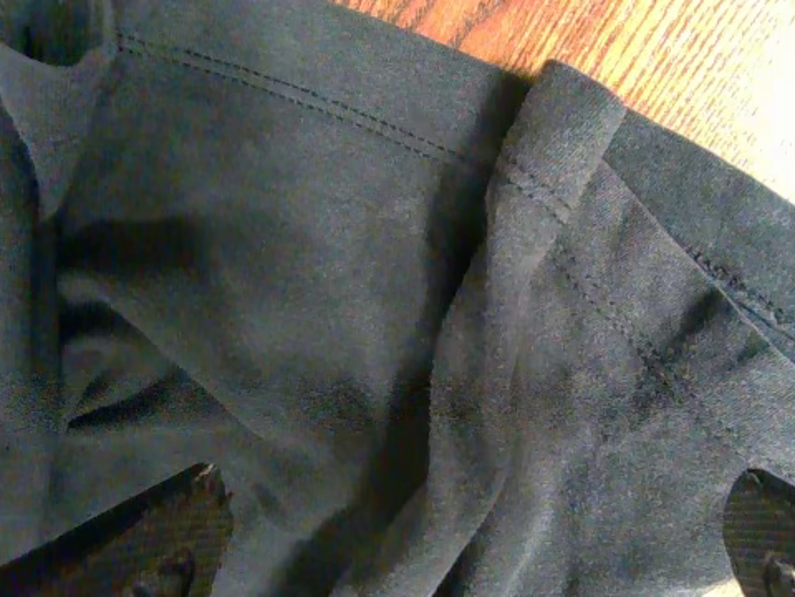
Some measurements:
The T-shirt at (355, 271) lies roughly 3 inches from the fingertips.
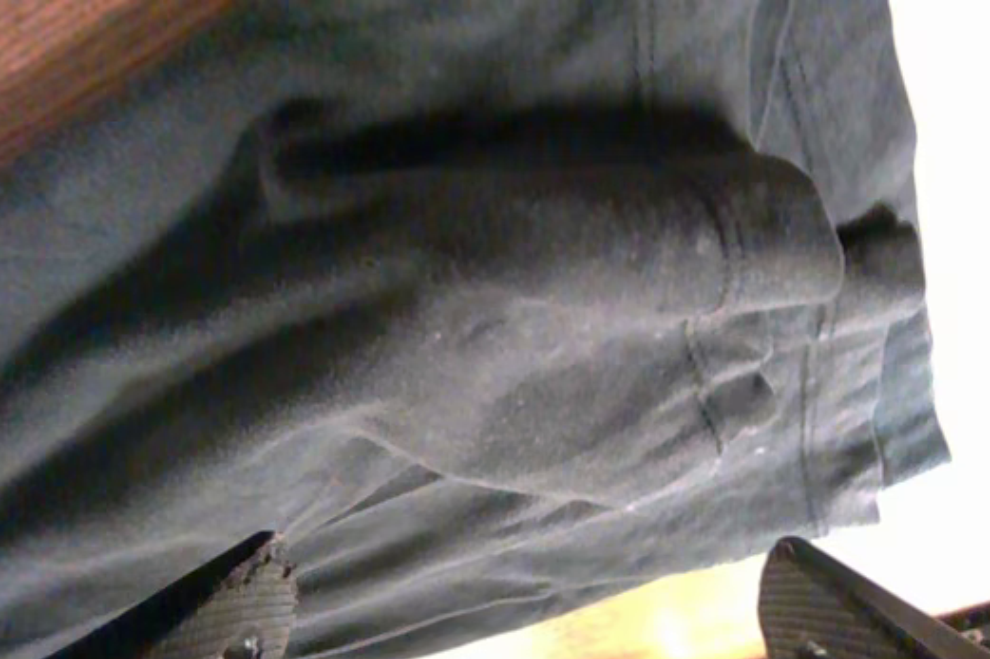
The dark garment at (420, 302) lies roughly 2 inches from the fingertips.
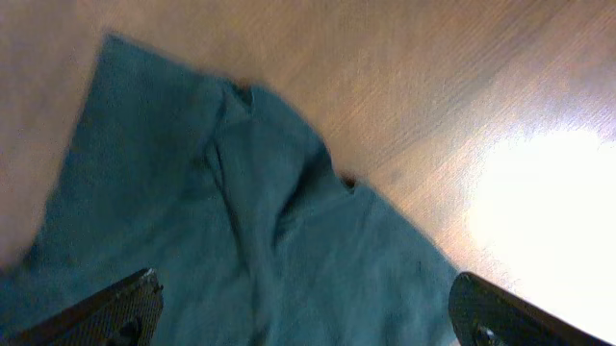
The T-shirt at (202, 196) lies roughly 9 inches from the fingertips.
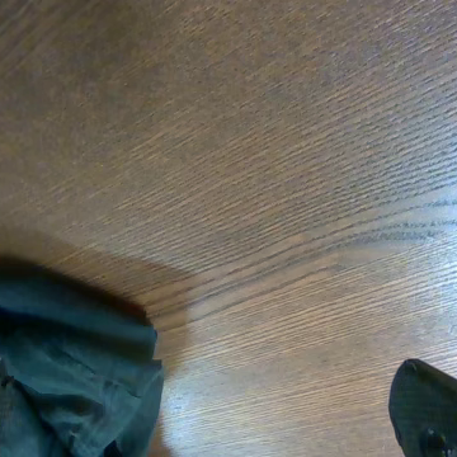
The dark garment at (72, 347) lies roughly 8 inches from the fingertips.
